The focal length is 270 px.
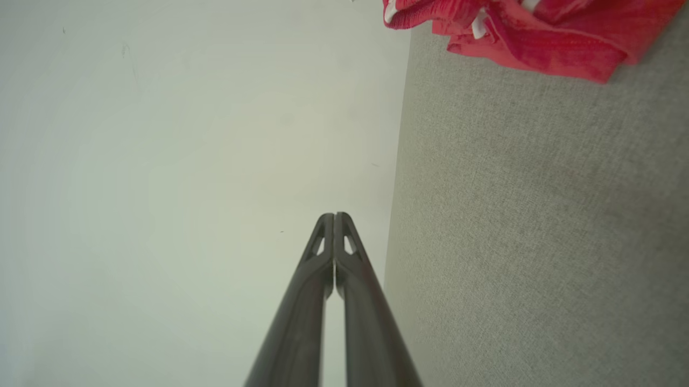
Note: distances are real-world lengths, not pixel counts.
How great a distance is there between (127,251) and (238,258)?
312 mm

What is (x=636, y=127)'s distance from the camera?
109mm

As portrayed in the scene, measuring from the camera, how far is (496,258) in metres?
0.203

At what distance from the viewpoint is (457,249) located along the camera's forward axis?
0.259 meters

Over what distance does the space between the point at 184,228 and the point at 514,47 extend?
77.4 centimetres

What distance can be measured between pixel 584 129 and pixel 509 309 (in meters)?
0.133

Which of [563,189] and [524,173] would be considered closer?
[563,189]

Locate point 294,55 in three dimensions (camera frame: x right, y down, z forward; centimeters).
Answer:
(-9.4, -26.9, 51.4)

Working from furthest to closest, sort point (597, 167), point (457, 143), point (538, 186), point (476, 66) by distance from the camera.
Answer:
point (457, 143) → point (476, 66) → point (538, 186) → point (597, 167)

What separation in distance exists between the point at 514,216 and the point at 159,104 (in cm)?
66.0

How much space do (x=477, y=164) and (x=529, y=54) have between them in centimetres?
9.4

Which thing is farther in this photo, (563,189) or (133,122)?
(133,122)

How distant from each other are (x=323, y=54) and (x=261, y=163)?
275 mm

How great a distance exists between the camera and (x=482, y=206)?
0.717 ft

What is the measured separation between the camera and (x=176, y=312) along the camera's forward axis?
2.763 ft

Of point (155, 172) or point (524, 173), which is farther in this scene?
point (155, 172)

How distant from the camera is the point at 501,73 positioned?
0.191m

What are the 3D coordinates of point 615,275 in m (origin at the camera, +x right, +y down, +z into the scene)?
(0.131, 0.040, 0.121)

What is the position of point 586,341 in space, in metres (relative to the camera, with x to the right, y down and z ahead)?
(0.131, 0.080, 0.135)

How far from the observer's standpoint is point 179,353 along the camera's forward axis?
0.951 metres

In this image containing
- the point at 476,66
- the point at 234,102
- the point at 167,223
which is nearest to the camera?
the point at 476,66

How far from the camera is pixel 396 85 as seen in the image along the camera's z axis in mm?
543

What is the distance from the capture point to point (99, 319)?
848 millimetres
